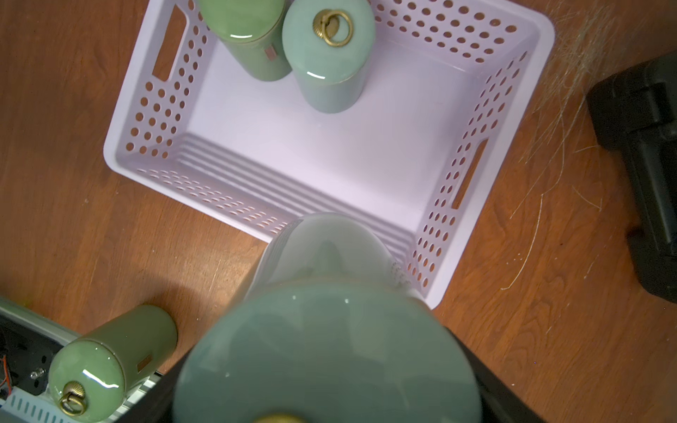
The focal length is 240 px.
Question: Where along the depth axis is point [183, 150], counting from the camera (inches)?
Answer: 11.8

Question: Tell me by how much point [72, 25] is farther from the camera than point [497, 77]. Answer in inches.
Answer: 2.5

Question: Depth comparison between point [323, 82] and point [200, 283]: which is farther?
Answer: point [200, 283]

